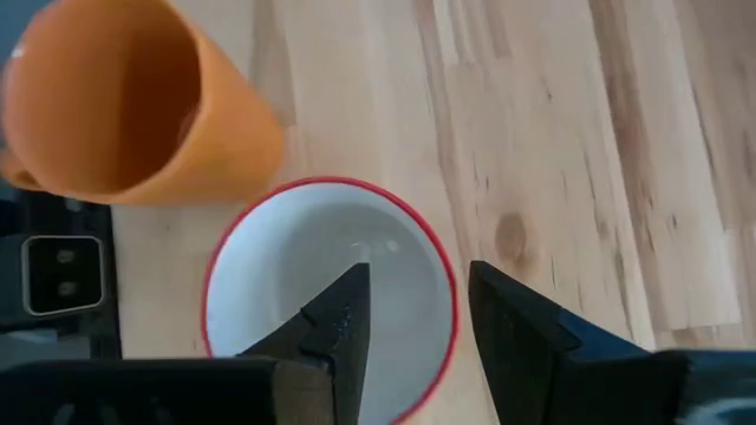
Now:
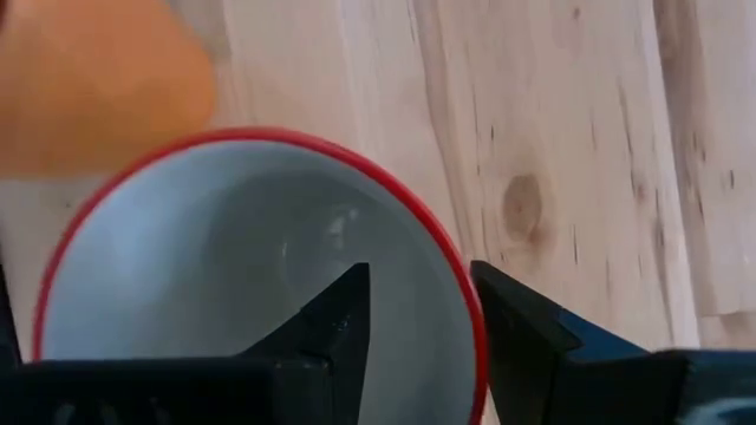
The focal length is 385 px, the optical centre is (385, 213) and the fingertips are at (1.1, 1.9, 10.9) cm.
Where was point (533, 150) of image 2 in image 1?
[518, 194]
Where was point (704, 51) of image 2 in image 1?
[646, 126]
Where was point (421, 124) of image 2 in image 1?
[434, 176]
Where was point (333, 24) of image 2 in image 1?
[371, 103]
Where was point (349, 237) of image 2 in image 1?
[377, 256]
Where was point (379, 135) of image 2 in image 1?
[402, 182]
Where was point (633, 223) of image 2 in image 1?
[598, 253]
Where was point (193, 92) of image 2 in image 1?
[271, 151]
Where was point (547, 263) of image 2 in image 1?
[531, 282]
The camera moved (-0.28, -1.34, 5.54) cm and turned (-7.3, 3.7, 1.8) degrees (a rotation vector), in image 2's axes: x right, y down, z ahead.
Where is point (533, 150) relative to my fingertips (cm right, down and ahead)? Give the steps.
In image 1: (518, 194)
Lens distortion: small
With the camera's turn undone = (518, 194) rotated by (7.3, -3.7, -1.8) degrees = (491, 141)
Shift in x = 491 - 533 = -42 px
Pixels from centre = 491 - 385 = 106 px
Depth = (focal length · move right - pixels from centre · move ahead) / shift = (385 · (-0.28) - 106 · 5.54) / (-42) = (-107.8 - 587.24) / (-42) = -695.04 / (-42) = 16.5 cm
Right of the camera = (x - centre x) · depth / focal length = (533 - 385) · 16.5 / 385 = 6.3 cm
Down from the camera = (y - centre y) · depth / focal length = (150 - 213) · 16.5 / 385 = -2.7 cm
Offset = (right, down, depth) - fingertips = (6.3, -2.7, 16.5) - (1.1, 1.9, 10.9) = (5.2, -4.6, 5.6) cm
Would the fingertips close on that exact spot? no
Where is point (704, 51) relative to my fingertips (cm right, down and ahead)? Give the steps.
In image 1: (646, 126)
Lens distortion: small
With the camera's turn undone = (646, 126) rotated by (7.3, -3.7, -1.8) degrees = (617, 69)
Shift in x = 617 - 704 = -87 px
Pixels from centre = 617 - 385 = 232 px
Depth = (focal length · move right - pixels from centre · move ahead) / shift = (385 · (-0.28) - 232 · 5.54) / (-87) = (-107.8 - 1285.28) / (-87) = -1393.08 / (-87) = 16.0 cm
Right of the camera ≈ 13.4 cm
Down from the camera ≈ -6.9 cm
Offset = (right, down, depth) - fingertips = (13.4, -6.9, 16.0) - (1.1, 1.9, 10.9) = (12.3, -8.8, 5.1) cm
Would the fingertips close on that exact spot? no
